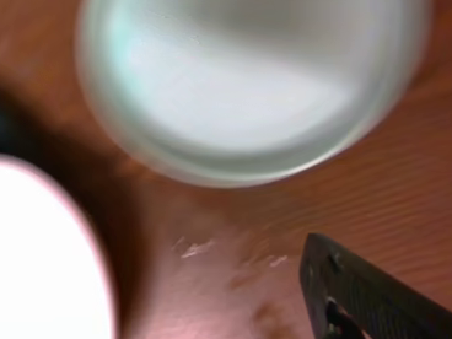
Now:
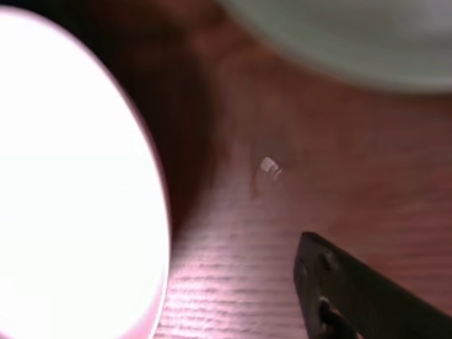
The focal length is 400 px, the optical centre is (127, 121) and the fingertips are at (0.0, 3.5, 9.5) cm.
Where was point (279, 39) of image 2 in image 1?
[163, 163]
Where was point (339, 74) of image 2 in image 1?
[211, 179]
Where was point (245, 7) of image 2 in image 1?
[140, 145]
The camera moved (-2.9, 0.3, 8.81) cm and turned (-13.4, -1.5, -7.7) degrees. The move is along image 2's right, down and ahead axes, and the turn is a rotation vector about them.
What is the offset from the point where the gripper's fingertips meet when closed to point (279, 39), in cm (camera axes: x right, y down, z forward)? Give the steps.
Same point in image 1: (163, 163)
Lens distortion: small
With the camera's turn undone = (163, 163) rotated by (13.4, 1.5, 7.7) degrees = (174, 74)
Parallax in x = 174 − 279 = -105 px
Pixels from centre = 174 − 127 = 47 px
Depth = (focal length × move right − pixels from centre × move ahead) / parallax = (400 × (-2.9) − 47 × 8.81) / (-105) = (-1160 − 414.07) / (-105) = -1574.07 / (-105) = 15.0 cm
Right of the camera = (x − centre x) × depth / focal length = (279 − 127) × 15.0 / 400 = 5.7 cm
Down from the camera = (y − centre y) × depth / focal length = (39 − 121) × 15.0 / 400 = -3.1 cm
Offset = (right, down, depth) − fingertips = (5.7, -3.1, 15.0) − (0.0, 3.5, 9.5) = (5.7, -6.6, 5.5) cm
Between the fingers? no
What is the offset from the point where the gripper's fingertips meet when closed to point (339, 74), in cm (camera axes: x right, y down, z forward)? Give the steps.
Same point in image 1: (211, 179)
Lens distortion: small
With the camera's turn undone = (211, 179) rotated by (13.4, 1.5, 7.7) degrees = (219, 97)
Parallax in x = 219 − 339 = -120 px
Pixels from centre = 219 − 127 = 92 px
Depth = (focal length × move right − pixels from centre × move ahead) / parallax = (400 × (-2.9) − 92 × 8.81) / (-120) = (-1160 − 810.52) / (-120) = -1970.52 / (-120) = 16.4 cm
Right of the camera = (x − centre x) × depth / focal length = (339 − 127) × 16.4 / 400 = 8.7 cm
Down from the camera = (y − centre y) × depth / focal length = (74 − 121) × 16.4 / 400 = -1.9 cm
Offset = (right, down, depth) − fingertips = (8.7, -1.9, 16.4) − (0.0, 3.5, 9.5) = (8.7, -5.4, 6.9) cm
Between the fingers? no
